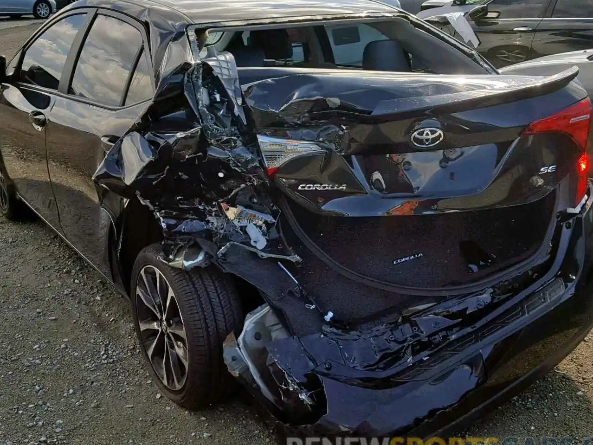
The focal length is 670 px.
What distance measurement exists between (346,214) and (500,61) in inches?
268

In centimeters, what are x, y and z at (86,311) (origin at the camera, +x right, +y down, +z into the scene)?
(-115, 48, 367)

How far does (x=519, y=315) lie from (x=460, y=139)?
71 cm

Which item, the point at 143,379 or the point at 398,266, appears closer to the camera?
the point at 398,266

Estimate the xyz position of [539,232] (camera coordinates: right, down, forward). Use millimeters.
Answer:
(919, 38, 2527)

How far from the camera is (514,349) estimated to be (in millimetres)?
2337

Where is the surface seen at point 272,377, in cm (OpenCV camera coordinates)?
(-8, 51, 221)

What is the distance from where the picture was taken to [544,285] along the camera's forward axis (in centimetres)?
249

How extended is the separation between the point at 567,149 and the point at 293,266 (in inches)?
42.0

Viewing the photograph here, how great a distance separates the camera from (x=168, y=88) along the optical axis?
2367 millimetres

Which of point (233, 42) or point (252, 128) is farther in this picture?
point (233, 42)

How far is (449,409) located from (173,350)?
1.13 meters

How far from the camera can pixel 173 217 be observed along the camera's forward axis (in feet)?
8.15

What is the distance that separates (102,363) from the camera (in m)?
3.19

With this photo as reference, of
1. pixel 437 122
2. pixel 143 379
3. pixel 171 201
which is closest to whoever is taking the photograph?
pixel 437 122

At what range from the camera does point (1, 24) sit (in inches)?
798

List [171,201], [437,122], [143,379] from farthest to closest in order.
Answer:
[143,379], [171,201], [437,122]

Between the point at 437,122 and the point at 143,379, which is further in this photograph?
the point at 143,379

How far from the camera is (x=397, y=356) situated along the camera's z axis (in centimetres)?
225

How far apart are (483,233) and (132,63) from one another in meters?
1.72

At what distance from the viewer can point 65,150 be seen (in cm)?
342

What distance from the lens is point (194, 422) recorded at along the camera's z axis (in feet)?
9.03

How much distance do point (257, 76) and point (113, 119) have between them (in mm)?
893
